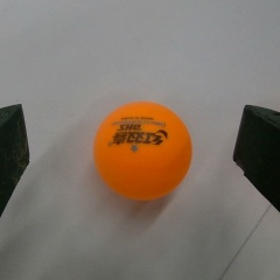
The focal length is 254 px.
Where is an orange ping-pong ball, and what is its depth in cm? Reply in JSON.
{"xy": [142, 151], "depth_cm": 8.5}
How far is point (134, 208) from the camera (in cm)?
11.5
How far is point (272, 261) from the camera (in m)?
0.11
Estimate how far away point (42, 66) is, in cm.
13.6
